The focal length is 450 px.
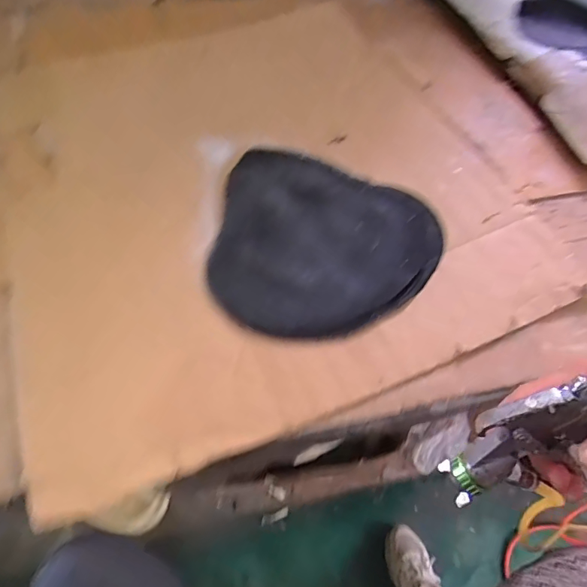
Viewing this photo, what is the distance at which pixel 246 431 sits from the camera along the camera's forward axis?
548 millimetres

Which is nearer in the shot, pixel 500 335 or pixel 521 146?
pixel 500 335

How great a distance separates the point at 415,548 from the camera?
107.4cm

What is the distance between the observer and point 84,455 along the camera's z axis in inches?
19.67

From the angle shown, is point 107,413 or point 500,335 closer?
point 107,413

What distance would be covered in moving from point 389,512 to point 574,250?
79.2cm

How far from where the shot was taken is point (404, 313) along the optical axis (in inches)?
25.48

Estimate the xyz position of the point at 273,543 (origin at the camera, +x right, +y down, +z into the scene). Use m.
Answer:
(-0.048, 0.611, 1.108)

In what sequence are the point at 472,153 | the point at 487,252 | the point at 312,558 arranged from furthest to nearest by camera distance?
the point at 312,558
the point at 472,153
the point at 487,252

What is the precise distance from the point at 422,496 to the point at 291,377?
798 millimetres

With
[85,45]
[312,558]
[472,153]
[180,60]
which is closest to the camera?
[472,153]

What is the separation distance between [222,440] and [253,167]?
1.468ft

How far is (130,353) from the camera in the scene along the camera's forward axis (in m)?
0.597

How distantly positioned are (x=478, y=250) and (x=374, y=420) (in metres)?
0.321

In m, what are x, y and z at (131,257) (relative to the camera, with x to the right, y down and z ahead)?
(-0.245, -0.054, 0.681)

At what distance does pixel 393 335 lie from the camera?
0.627 metres

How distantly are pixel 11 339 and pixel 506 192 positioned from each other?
30.97 inches

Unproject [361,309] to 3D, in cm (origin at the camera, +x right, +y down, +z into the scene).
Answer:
(9.8, 2.3, 64.7)

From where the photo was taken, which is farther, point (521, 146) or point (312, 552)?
point (312, 552)

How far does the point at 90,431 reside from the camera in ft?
1.709

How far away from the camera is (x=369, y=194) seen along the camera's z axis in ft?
2.391

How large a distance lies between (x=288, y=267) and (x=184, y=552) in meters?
0.791

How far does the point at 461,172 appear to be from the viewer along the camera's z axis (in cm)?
79.3
